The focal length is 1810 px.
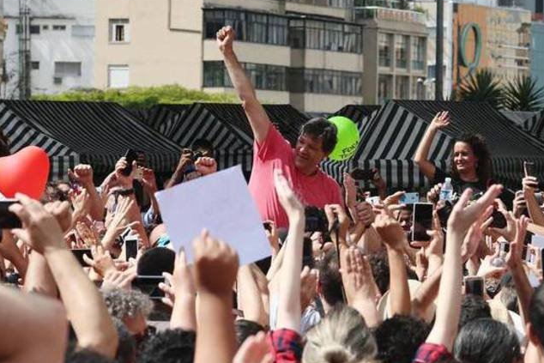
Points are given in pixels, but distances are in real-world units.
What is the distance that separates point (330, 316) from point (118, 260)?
3239mm

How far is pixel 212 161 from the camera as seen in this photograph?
35.1ft

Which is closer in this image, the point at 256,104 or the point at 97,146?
the point at 256,104

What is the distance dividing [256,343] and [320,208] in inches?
201

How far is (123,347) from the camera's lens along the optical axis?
172 inches

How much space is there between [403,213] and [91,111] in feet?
39.3

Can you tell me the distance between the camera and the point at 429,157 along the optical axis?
18.5 meters

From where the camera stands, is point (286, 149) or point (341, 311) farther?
point (286, 149)

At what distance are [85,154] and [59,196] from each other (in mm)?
7829

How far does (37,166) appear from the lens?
8205 millimetres

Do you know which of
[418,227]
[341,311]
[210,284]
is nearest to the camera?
[210,284]

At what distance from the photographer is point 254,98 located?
8535 mm

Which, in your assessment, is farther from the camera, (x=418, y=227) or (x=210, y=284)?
(x=418, y=227)

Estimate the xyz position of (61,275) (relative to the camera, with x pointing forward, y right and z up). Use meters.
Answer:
(3.74, -0.44, -0.19)

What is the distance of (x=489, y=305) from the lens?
646cm

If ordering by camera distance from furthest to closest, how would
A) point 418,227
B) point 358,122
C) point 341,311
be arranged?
point 358,122, point 418,227, point 341,311

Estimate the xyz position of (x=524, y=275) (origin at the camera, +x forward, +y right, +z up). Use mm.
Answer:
(5874, 823, -305)

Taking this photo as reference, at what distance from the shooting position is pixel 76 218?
7607 millimetres

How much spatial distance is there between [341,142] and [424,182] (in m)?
5.25

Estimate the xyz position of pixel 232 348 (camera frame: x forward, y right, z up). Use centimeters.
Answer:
(367, -8, -34)

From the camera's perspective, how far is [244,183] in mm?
5037

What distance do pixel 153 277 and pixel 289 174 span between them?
2.59m

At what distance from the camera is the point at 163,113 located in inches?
944
